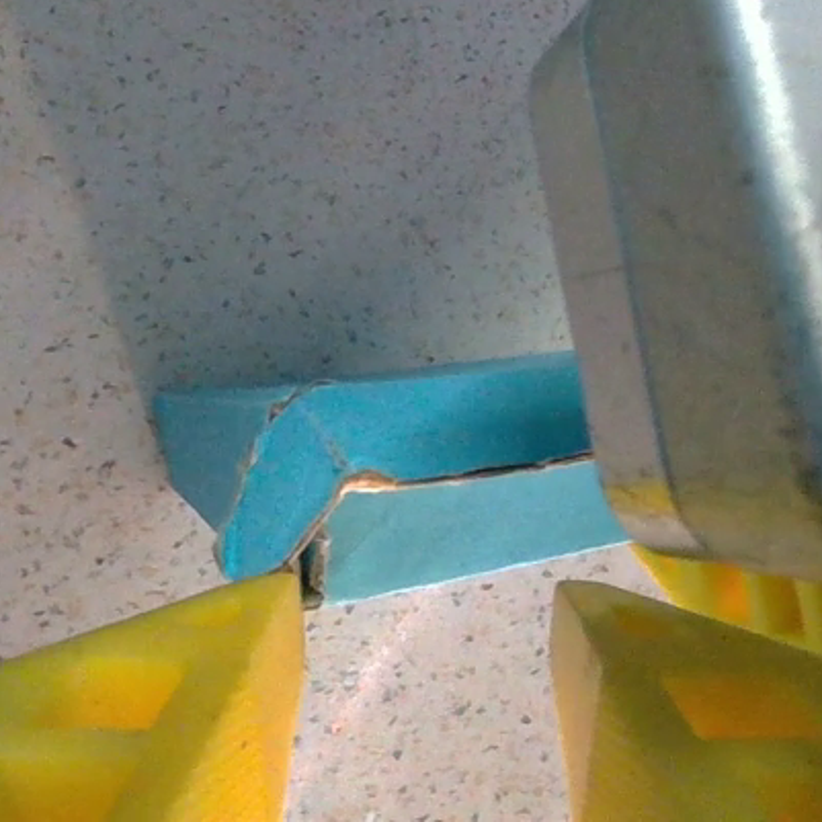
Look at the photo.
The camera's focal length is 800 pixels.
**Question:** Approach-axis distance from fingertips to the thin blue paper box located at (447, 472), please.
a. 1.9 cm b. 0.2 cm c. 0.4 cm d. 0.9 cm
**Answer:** a. 1.9 cm

